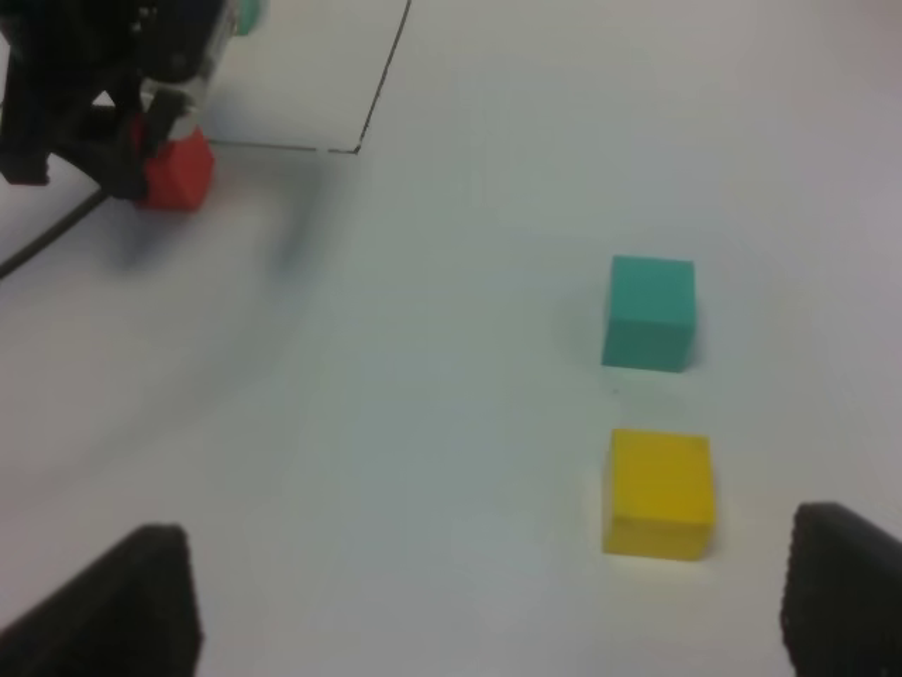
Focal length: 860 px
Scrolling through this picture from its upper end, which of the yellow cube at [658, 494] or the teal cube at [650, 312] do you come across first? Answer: The teal cube
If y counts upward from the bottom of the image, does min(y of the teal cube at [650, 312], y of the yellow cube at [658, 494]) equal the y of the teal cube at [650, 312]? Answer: No
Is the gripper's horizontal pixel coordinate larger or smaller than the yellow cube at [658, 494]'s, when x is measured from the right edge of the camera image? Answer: Larger
